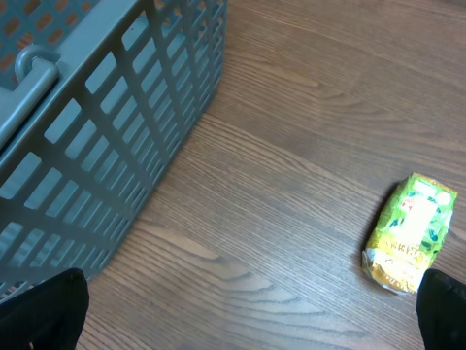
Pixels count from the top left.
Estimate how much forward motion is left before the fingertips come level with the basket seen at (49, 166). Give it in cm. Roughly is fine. 9 cm.
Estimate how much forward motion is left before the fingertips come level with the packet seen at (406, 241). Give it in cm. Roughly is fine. 21 cm.
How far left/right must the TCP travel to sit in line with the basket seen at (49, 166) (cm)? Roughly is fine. 11 cm to the left.
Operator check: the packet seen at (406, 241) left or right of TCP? Right.
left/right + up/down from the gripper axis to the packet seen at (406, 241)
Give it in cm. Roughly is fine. 18 cm to the right and 15 cm down.
